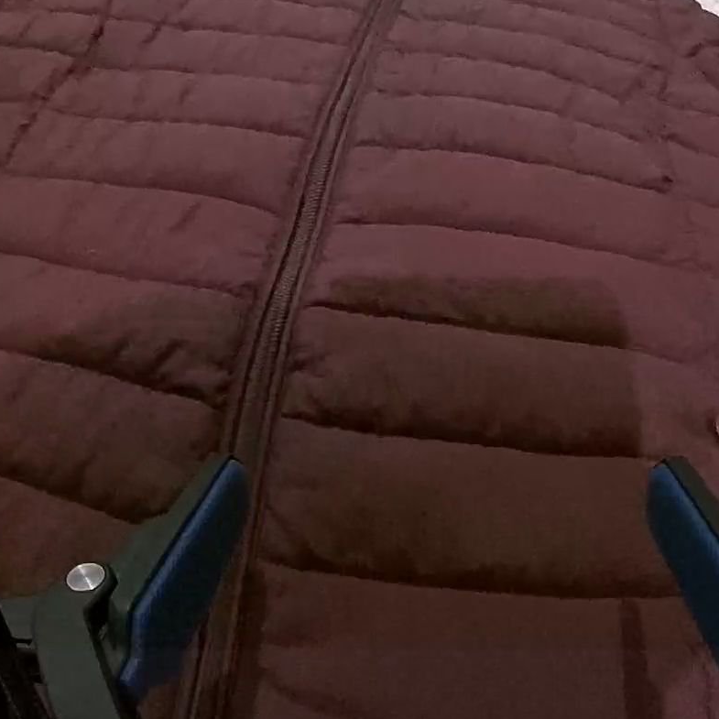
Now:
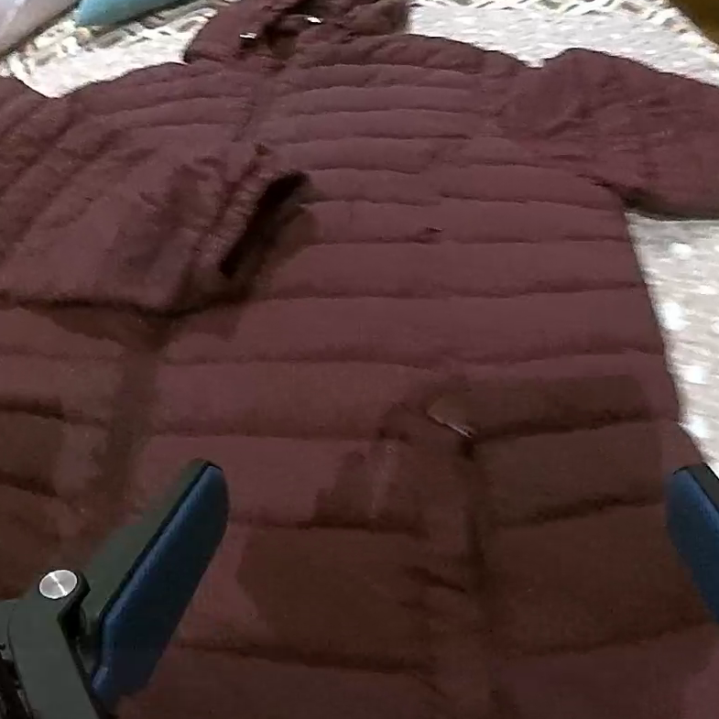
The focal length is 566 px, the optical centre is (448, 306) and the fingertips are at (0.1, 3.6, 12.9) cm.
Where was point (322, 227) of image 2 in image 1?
[535, 142]
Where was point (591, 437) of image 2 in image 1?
out of view
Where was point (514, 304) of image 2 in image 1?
out of view
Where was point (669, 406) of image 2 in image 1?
out of view
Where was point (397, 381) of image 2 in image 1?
[668, 383]
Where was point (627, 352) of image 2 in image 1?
out of view
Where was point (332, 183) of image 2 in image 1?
[529, 86]
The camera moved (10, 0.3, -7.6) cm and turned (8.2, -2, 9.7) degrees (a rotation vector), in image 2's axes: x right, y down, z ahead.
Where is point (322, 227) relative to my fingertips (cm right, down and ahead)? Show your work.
In image 1: (535, 142)
Lens distortion: small
Corrected for the turn = (535, 142) rotated by (-8.2, 2, -9.7) degrees = (531, 212)
Shift in x = 531 - 322 = 209 px
Pixels from centre = 531 - 448 = 83 px
Depth = (focal length * move right - pixels from centre * move ahead) / shift = (566 * 10 - 83 * (-7.6)) / 209 = (5660 - (-630.8)) / 209 = 6290.8 / 209 = 30.1 cm
Right of the camera = (x - centre x) * depth / focal length = (322 - 448) * 30.1 / 566 = -6.7 cm
Down from the camera = (y - centre y) * depth / focal length = (227 - 306) * 30.1 / 566 = -4.2 cm
From the fingertips = (right, down, depth) - fingertips = (-6.7, -4.2, 30.1) - (0.1, 3.6, 12.9) = (-6.8, -7.8, 17.2) cm
Between the fingers? no
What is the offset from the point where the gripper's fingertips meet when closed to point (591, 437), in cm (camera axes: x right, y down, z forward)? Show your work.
In image 1: out of view, so can't triangulate
Depth ~ 21.7 cm
Right of the camera ~ 5.7 cm
Down from the camera ~ 5.2 cm
From the fingertips = (right, down, depth) - fingertips = (5.7, 5.2, 21.7) - (0.1, 3.6, 12.9) = (5.6, 1.6, 8.8) cm
Between the fingers? no
